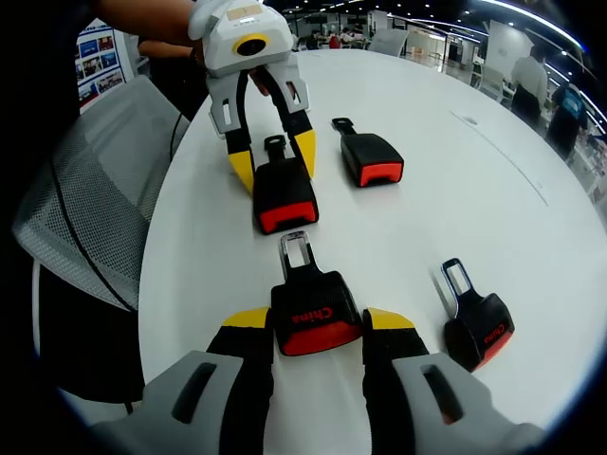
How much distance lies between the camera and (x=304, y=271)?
13.7 centimetres

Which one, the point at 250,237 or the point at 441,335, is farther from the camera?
the point at 250,237

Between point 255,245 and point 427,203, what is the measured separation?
6.79 inches

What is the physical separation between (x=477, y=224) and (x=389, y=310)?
0.464 feet

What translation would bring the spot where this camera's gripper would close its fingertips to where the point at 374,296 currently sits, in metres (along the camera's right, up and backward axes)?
(0.043, 0.010, -0.008)

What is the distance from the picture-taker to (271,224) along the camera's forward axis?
163 millimetres

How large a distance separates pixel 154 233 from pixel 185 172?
0.111m

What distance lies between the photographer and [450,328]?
0.328 feet

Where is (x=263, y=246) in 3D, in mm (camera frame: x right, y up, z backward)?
(-39, -19, -166)

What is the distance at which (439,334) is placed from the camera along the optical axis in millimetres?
107

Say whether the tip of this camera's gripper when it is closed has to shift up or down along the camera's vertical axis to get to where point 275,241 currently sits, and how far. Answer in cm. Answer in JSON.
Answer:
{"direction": "up", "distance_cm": 4.7}

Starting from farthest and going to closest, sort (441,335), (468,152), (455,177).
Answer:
(468,152) → (455,177) → (441,335)

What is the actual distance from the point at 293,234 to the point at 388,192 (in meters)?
0.105

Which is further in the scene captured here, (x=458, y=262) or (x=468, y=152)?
(x=468, y=152)

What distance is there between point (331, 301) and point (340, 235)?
6.8 centimetres

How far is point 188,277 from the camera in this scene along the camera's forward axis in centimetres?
15.2

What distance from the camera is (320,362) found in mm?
108

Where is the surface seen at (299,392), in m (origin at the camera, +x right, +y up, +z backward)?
(-0.007, -0.109, -0.096)

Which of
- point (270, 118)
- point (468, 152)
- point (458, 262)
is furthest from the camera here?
point (270, 118)

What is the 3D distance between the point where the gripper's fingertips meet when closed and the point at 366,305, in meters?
0.037

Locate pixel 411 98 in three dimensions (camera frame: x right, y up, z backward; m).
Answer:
(0.254, 0.317, -0.383)

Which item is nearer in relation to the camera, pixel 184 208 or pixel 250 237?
pixel 250 237

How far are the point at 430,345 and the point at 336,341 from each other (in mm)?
74

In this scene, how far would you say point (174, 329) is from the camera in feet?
0.400

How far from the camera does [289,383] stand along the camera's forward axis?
100mm

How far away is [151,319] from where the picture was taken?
0.411 feet

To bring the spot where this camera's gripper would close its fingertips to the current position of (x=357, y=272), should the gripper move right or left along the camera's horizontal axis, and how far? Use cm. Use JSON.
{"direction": "right", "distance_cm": 3.2}
